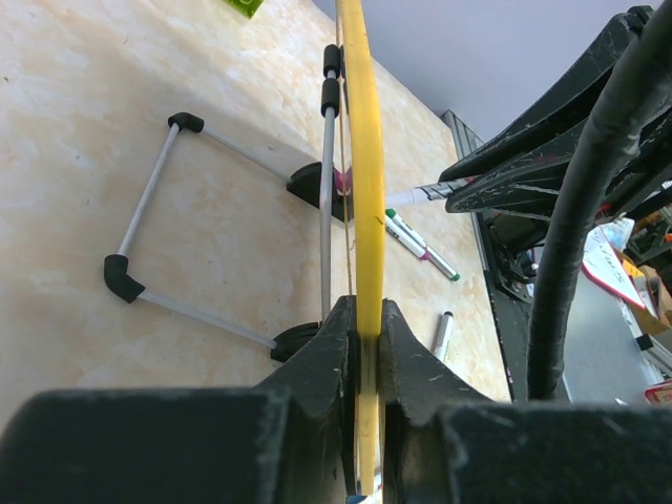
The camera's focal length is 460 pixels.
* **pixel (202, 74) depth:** 37.9 cm
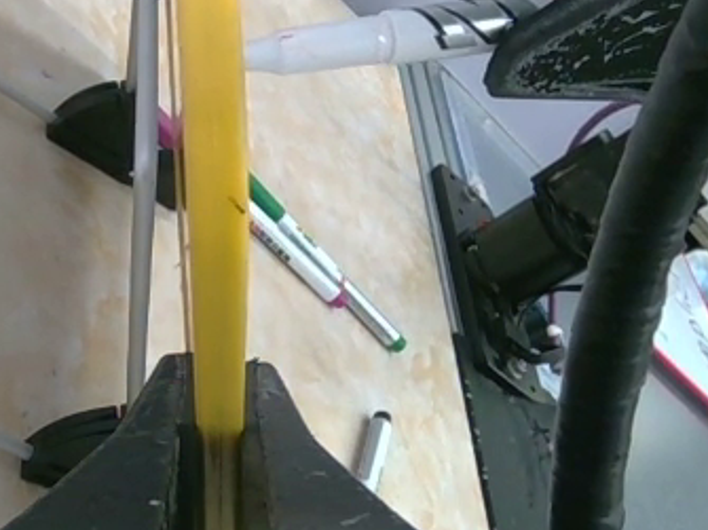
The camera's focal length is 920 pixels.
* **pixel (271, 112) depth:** 54.2 cm
